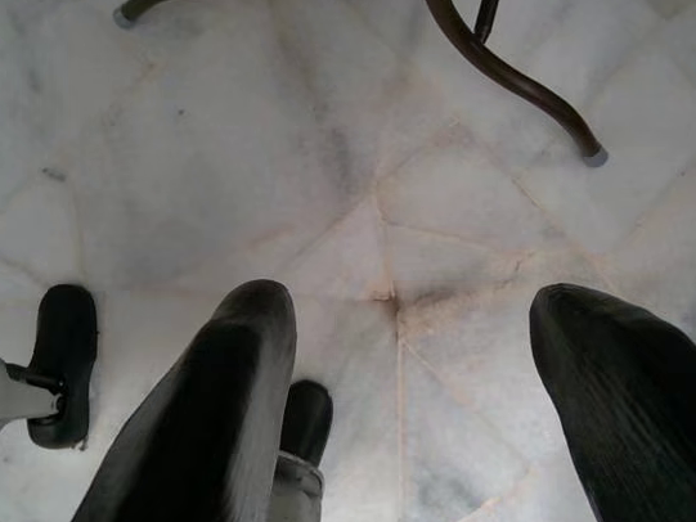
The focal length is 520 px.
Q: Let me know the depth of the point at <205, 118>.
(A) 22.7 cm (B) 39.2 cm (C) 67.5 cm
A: (C)
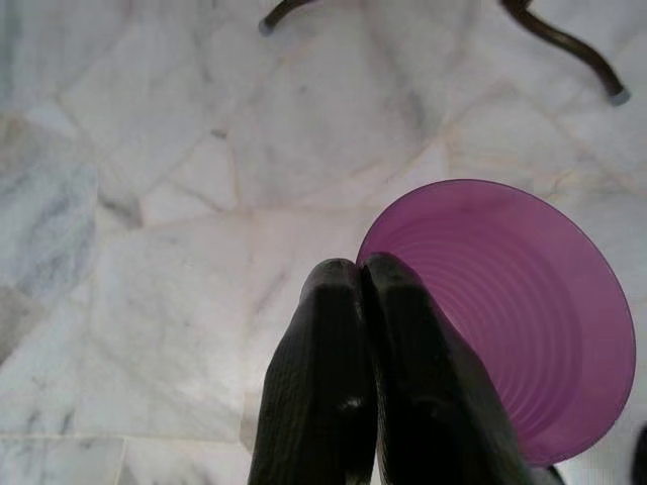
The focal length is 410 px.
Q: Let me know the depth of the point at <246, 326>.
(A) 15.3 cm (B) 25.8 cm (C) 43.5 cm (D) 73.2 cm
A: (D)
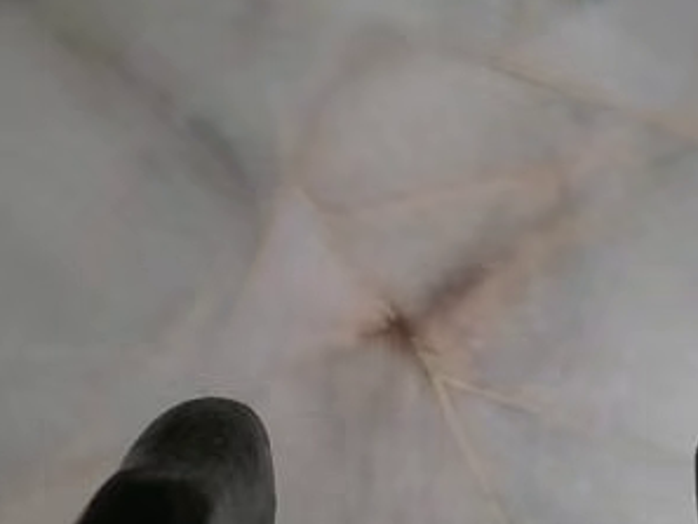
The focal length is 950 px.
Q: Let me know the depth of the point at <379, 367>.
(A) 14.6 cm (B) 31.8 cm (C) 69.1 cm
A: (C)
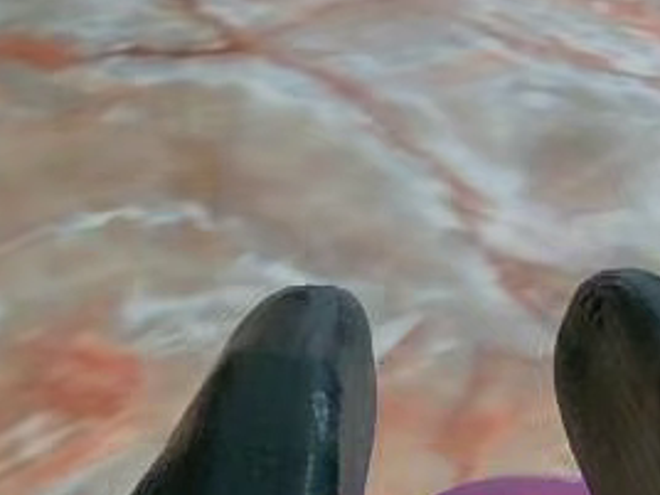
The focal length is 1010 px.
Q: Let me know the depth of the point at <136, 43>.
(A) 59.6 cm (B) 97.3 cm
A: (A)
